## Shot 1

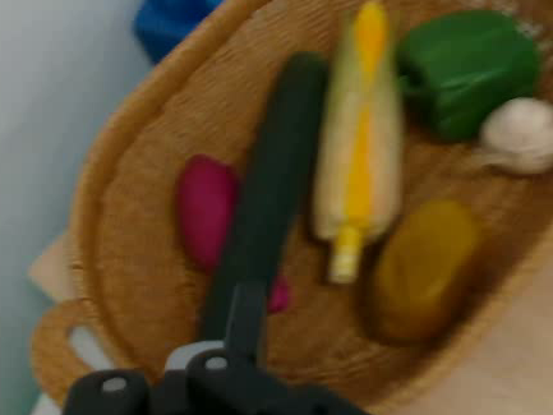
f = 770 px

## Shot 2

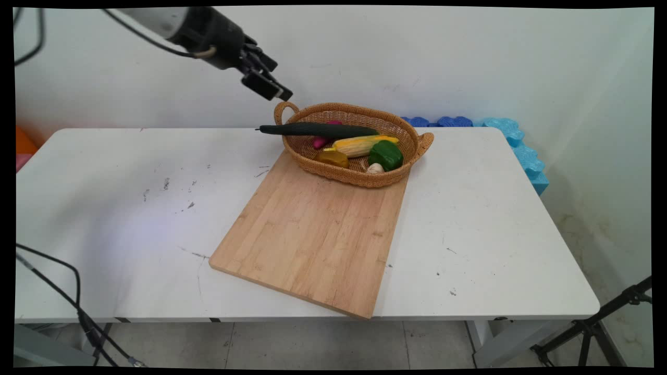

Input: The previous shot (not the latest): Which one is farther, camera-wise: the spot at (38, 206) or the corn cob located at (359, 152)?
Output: the spot at (38, 206)
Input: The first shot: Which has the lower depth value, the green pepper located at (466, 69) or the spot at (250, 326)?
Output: the spot at (250, 326)
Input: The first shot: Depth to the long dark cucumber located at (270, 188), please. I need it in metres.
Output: 0.461 m
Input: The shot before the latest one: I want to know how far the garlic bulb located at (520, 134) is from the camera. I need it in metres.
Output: 0.468 m
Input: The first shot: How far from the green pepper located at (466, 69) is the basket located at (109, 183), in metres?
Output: 0.237 m
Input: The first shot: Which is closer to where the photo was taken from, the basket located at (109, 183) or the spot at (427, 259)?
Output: the spot at (427, 259)
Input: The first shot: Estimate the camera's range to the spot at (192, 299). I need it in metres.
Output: 0.511 m
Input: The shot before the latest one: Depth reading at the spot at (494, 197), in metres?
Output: 0.500 m
